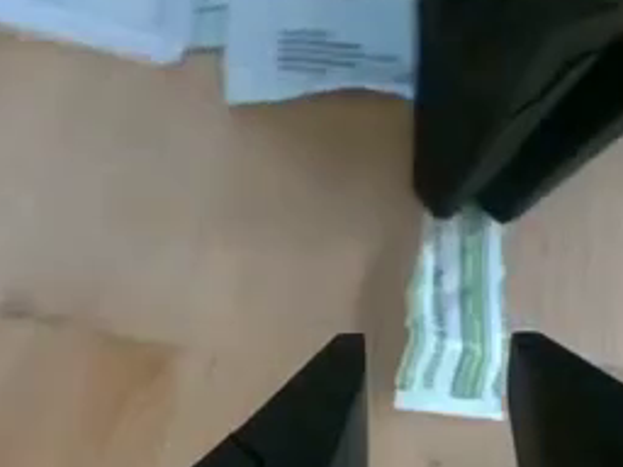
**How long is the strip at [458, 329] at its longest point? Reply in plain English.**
close to 1.7 inches

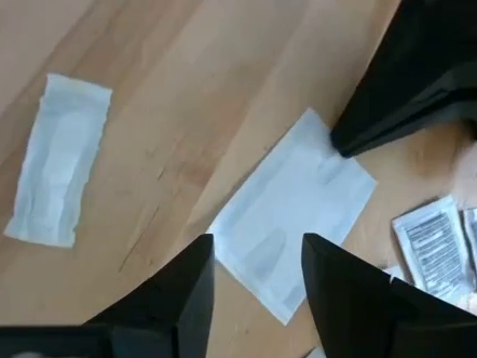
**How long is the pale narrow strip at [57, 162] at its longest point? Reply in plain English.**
close to 2.4 inches

